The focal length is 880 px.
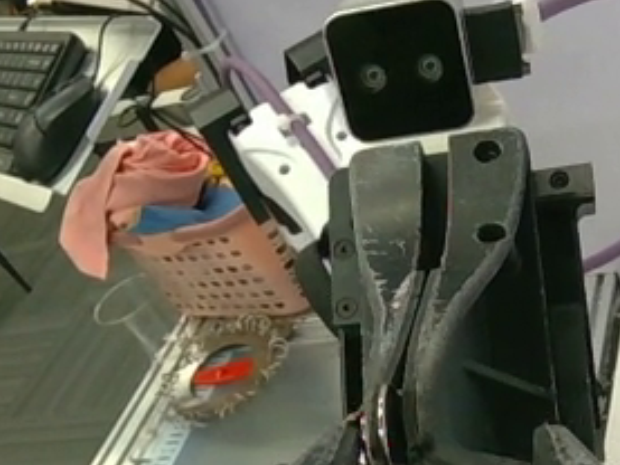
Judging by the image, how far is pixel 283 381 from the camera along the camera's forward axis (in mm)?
989

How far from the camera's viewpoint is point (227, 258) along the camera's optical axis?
3.376ft

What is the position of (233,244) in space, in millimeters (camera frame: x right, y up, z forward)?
(-82, -16, 1006)

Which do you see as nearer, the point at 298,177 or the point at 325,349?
the point at 298,177

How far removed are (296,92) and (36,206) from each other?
1.287ft

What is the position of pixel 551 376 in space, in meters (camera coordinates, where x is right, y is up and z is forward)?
(0.060, -0.036, 0.211)

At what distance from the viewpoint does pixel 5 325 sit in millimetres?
3266

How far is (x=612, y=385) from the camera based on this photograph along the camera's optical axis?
0.76 m

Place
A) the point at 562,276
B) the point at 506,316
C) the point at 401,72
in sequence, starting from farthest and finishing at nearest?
the point at 401,72, the point at 562,276, the point at 506,316

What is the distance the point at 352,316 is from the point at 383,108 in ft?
0.23

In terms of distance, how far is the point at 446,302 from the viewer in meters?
0.19

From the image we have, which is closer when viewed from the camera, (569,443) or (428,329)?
(569,443)

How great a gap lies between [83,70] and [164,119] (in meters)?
0.10

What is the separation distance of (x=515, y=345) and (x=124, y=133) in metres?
0.80

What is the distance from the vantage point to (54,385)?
277.4cm

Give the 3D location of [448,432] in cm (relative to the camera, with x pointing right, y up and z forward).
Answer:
(2.6, -3.8, 16.4)

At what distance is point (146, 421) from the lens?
1045 millimetres

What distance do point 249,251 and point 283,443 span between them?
0.23m

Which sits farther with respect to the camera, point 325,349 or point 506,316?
point 325,349

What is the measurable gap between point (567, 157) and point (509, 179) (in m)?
0.61

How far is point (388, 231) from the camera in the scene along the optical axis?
0.745 feet

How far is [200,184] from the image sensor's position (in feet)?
3.57

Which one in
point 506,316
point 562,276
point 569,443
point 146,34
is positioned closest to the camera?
point 569,443
